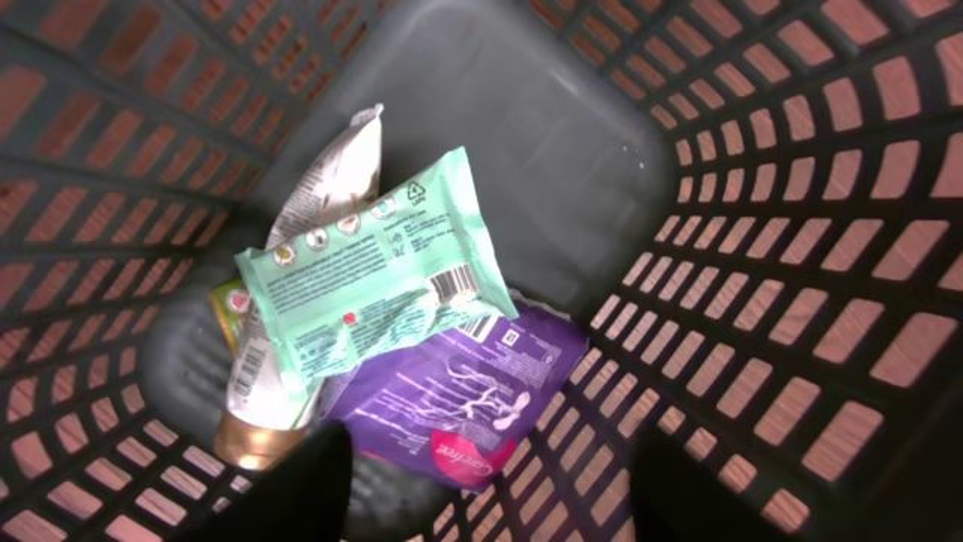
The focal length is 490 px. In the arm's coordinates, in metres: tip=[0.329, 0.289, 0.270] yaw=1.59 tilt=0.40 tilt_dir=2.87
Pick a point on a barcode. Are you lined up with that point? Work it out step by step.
Barcode: pixel (453, 280)
Where the gripper would land: (446, 320)
Error right in the image ≈ 0.003 m
Error up in the image ≈ 0.020 m
Image right, in the arm's axes = (cos(yaw), sin(yaw)) = (cos(1.59), sin(1.59)) = (-0.019, 1.000)
Image up, in the arm's axes = (-sin(yaw), cos(yaw)) = (-1.000, -0.019)
Move = error right × image right + error up × image up = 0.003 × (-0.019, 1.000) + 0.020 × (-1.000, -0.019) = (-0.020, 0.003) m
New position = tip + move = (0.329, 0.289) + (-0.020, 0.003) = (0.309, 0.292) m
Length of the move = √((-0.020)² + 0.003²) = 0.02022 m
Lined up (within 0.02 m)? 0.02022 ≥ 0.02, so no
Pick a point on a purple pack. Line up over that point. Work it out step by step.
Purple pack: pixel (440, 404)
Where the gripper would land: (446, 320)
Error right in the image ≈ -0.002 m
Error up in the image ≈ -0.053 m
Image right, in the arm's axes = (cos(yaw), sin(yaw)) = (cos(1.59), sin(1.59)) = (-0.019, 1.000)
Image up, in the arm's axes = (-sin(yaw), cos(yaw)) = (-1.000, -0.019)
Move = error right × image right + error up × image up = -0.002 × (-0.019, 1.000) + (-0.053) × (-1.000, -0.019) = (0.053, -0.001) m
New position = tip + move = (0.329, 0.289) + (0.053, -0.001) = (0.382, 0.288) m
Length of the move = √(0.053² + (-0.001)²) = 0.053 m
Already lined up (within 0.02 m)? 0.053 ≥ 0.02, so no
